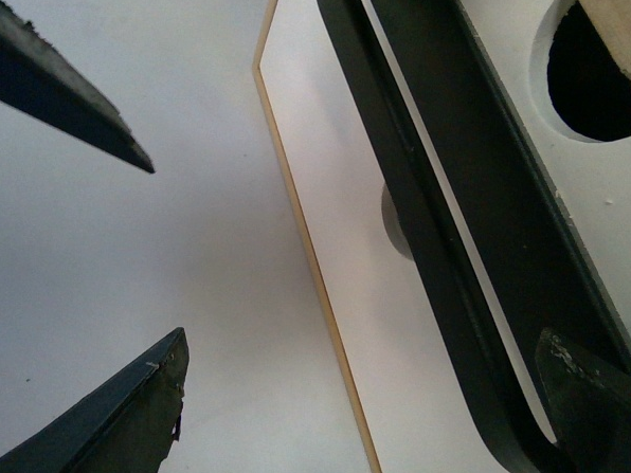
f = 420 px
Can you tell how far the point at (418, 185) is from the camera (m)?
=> I'd estimate 0.106 meters.
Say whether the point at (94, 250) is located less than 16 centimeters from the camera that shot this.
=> no
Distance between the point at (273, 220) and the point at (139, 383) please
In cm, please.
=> Approximately 20.1 centimeters.
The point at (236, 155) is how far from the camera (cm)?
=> The point at (236, 155) sits about 28.5 centimeters away.
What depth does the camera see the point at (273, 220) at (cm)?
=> 27.6 centimeters.
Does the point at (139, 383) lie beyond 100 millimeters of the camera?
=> no
